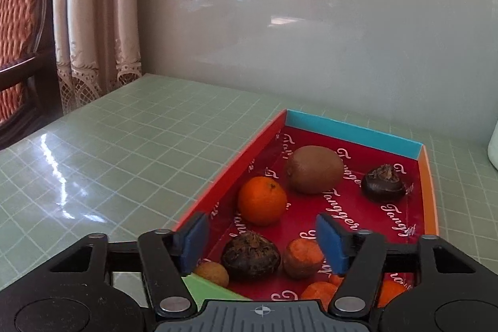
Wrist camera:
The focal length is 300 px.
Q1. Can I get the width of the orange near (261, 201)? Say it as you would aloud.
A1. Four centimetres

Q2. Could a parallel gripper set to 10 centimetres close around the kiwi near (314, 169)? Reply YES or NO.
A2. YES

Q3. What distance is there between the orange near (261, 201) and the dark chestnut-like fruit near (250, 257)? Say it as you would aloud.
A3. Five centimetres

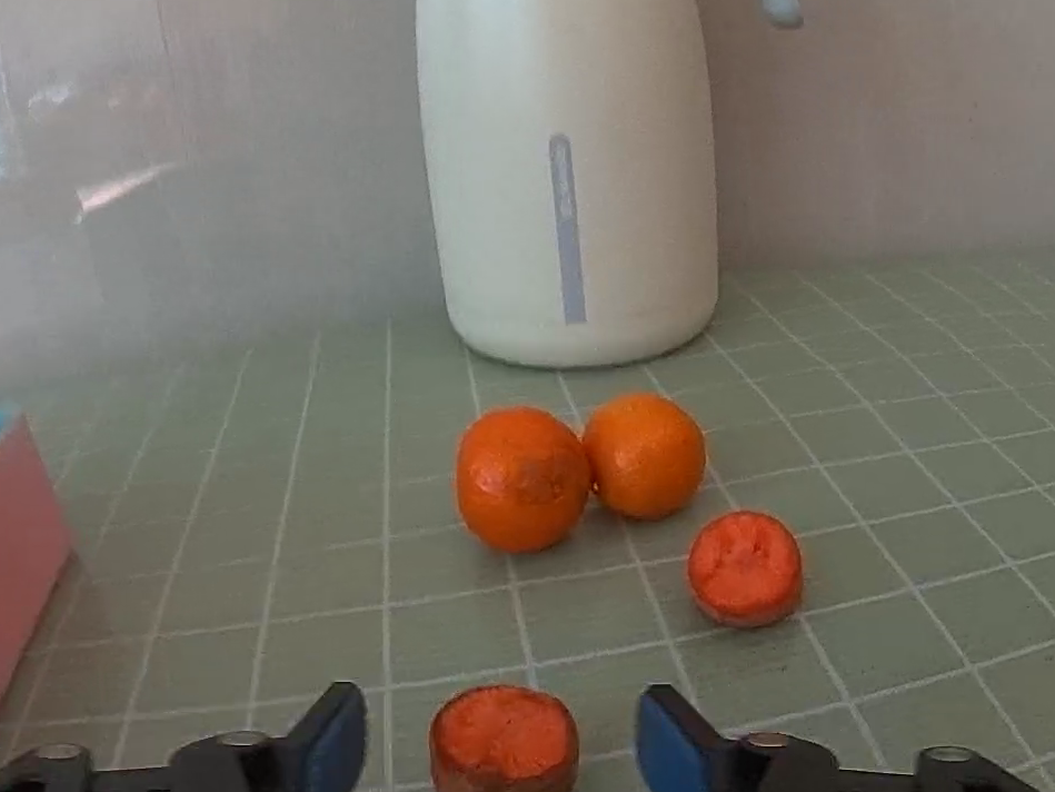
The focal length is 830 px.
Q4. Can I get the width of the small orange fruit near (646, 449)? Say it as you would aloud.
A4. Three centimetres

